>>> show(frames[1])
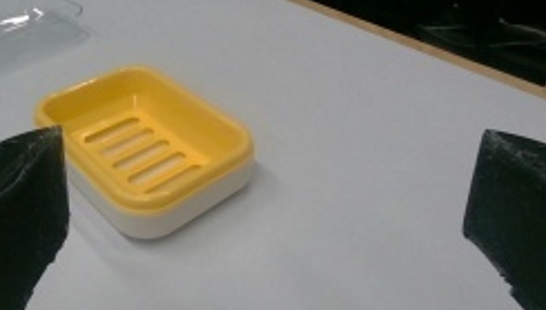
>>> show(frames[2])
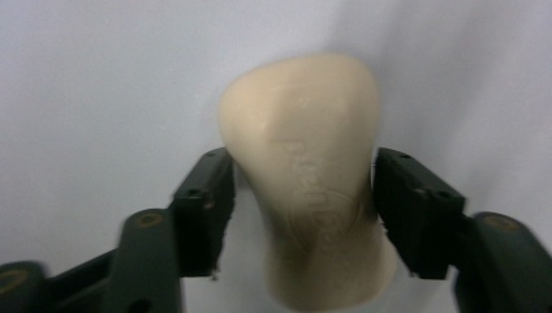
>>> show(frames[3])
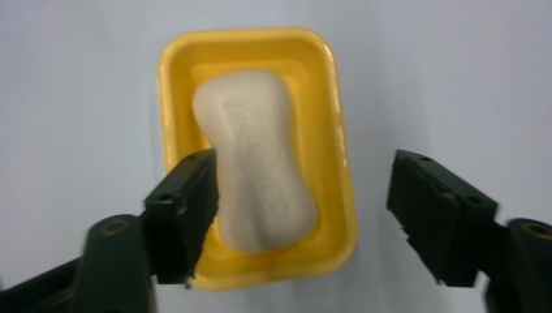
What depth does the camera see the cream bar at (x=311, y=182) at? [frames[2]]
about 8.0 cm
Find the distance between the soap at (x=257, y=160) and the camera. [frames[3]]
about 13.5 cm
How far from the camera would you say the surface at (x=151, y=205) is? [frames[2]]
about 12.2 cm
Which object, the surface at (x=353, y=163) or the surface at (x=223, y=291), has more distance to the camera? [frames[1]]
the surface at (x=353, y=163)
